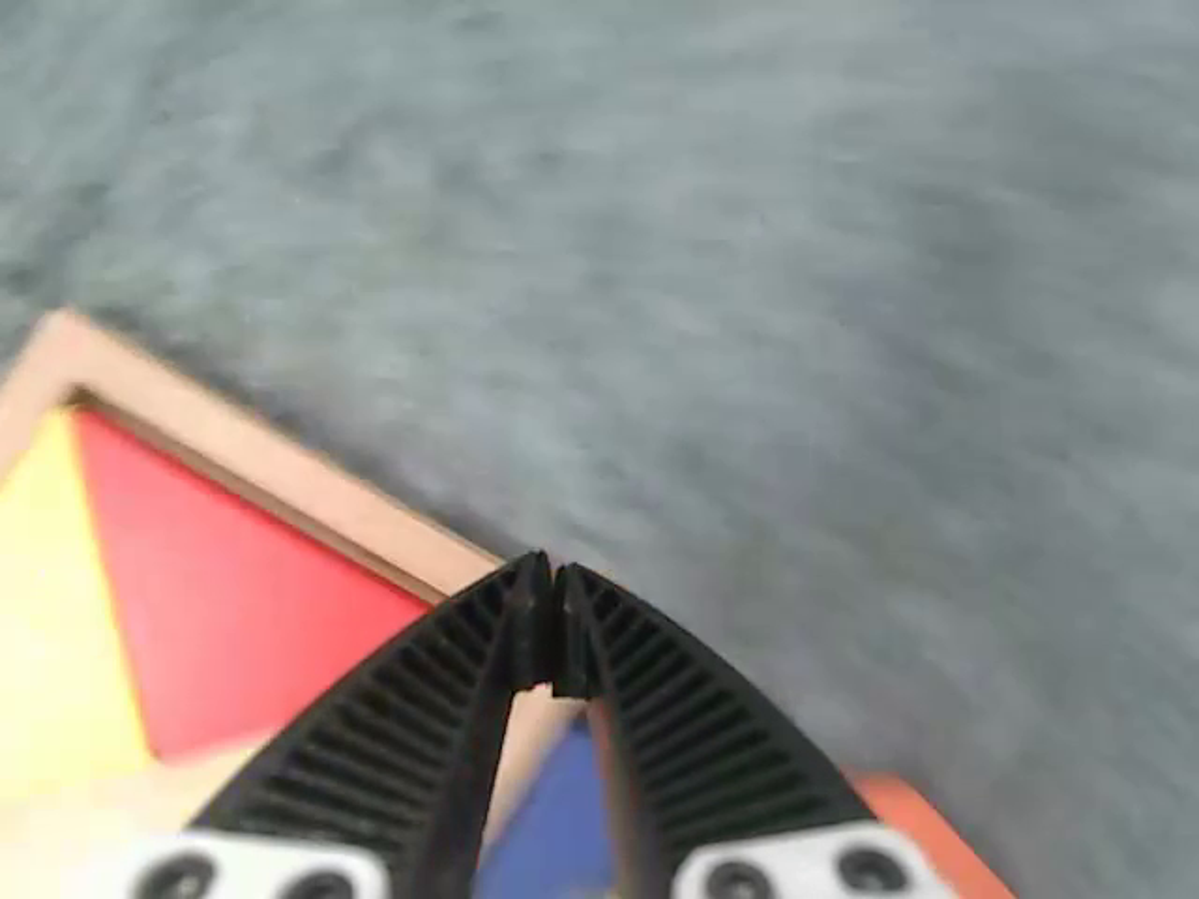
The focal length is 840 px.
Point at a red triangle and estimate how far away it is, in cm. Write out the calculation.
Pixel: (244, 617)
Edges: (140, 703), (253, 508)
Apparent size = √((253 - 140)² + (703 - 508)²) = 225 px
Actual size ≈ 4.2 cm
Depth = focal length · actual size / apparent size = 840 · 4.2 / 225 = 15.7 cm
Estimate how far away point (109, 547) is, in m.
0.16
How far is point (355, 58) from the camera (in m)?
0.17
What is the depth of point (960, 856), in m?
0.18
